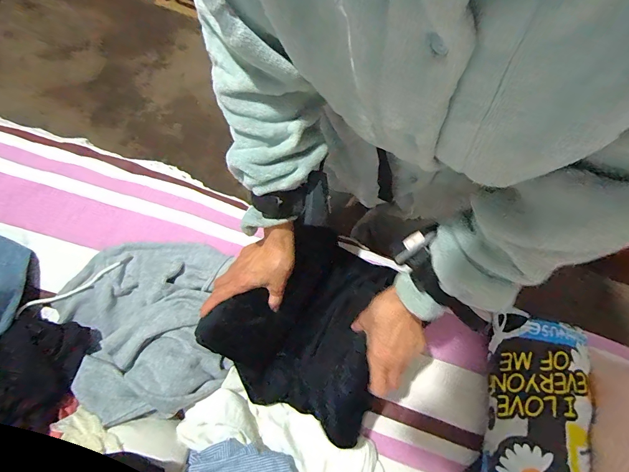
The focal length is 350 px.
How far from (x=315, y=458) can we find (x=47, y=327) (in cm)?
43.0

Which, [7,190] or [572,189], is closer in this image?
[572,189]

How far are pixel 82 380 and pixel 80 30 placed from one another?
5.510ft

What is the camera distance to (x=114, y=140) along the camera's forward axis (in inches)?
51.11

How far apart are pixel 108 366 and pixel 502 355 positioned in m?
0.552

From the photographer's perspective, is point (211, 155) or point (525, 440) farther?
point (211, 155)

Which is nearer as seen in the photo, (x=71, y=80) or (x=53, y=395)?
(x=53, y=395)

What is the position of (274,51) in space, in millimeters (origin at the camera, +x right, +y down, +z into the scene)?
(-35, -162, 309)

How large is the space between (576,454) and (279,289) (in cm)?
42.2

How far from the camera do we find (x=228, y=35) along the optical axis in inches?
11.24

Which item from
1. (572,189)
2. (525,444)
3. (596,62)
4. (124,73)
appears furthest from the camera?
(124,73)

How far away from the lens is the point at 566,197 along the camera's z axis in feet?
0.834

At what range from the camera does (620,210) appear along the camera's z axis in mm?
224

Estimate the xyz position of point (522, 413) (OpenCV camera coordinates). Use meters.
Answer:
(0.269, 0.229, 0.453)

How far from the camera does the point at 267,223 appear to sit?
0.430m

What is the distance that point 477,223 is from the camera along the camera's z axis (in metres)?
0.336

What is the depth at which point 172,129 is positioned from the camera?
1.320m

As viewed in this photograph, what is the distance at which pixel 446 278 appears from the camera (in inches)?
14.55

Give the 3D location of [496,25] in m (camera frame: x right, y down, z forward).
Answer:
(0.085, -0.099, 0.165)

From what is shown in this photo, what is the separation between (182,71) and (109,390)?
1401 millimetres

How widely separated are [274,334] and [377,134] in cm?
33.2

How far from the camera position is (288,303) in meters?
0.539

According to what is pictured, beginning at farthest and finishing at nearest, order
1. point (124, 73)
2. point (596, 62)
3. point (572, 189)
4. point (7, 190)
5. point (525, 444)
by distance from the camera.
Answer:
point (124, 73)
point (7, 190)
point (525, 444)
point (572, 189)
point (596, 62)
